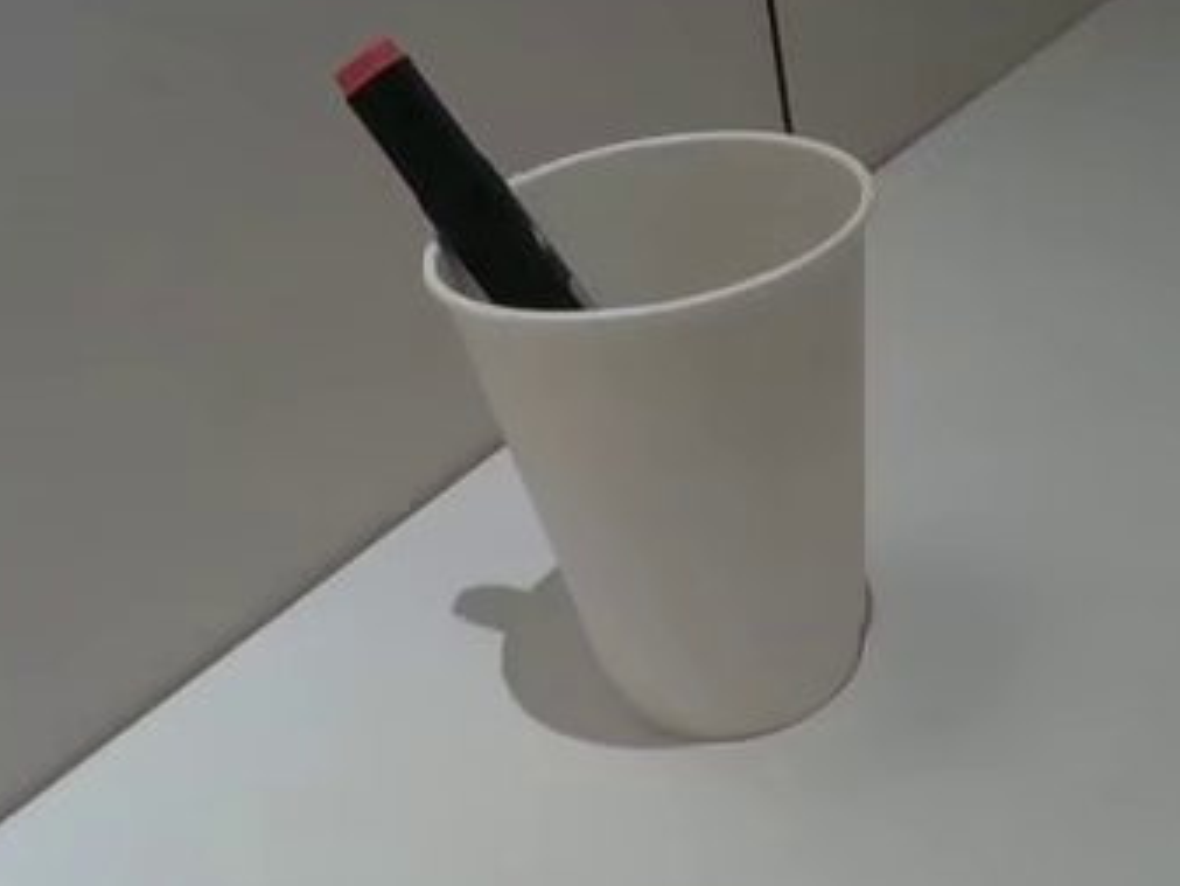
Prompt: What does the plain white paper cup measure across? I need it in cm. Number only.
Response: 7.2

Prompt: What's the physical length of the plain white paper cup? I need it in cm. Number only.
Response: 13.0

